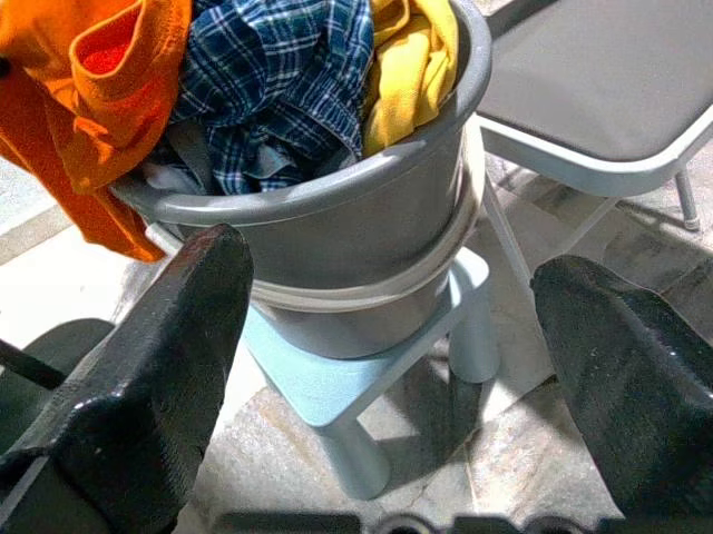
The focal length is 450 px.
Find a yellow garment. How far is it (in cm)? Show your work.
Location: (412, 75)
Edges: (369, 75), (453, 80)
Span in pixels = sqrt((453 - 369)^2 + (80 - 75)^2) = 84 px
Physical span: about 5.1 cm
Distance from the camera = focal length * physical span / span in pixels = 450 * 5.1 / 84 = 27.3 cm
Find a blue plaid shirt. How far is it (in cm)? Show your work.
Location: (273, 80)
Edges: (178, 97), (363, 97)
Span in pixels = 363 - 178 = 185 px
Physical span: about 10.7 cm
Distance from the camera = focal length * physical span / span in pixels = 450 * 10.7 / 185 = 26.0 cm
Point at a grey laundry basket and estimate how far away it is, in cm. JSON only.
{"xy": [332, 234], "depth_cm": 29.0}
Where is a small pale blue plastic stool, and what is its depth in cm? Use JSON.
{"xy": [328, 392], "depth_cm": 53.3}
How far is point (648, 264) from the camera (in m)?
0.868
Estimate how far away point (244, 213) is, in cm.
25.9
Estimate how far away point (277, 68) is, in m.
0.249
